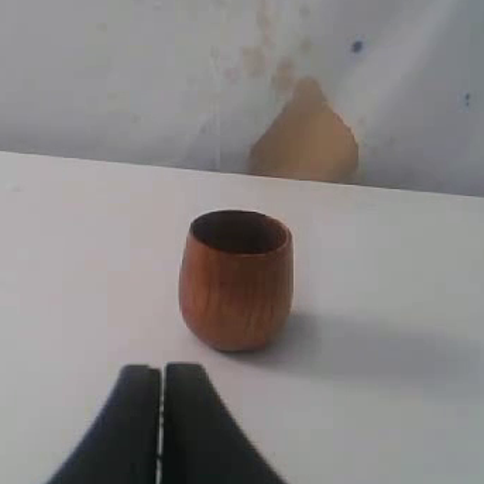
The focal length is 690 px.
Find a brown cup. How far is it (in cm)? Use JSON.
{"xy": [234, 289], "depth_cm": 42.6}
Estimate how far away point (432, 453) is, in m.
0.386
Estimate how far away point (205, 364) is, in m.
0.448
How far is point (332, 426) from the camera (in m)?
0.402
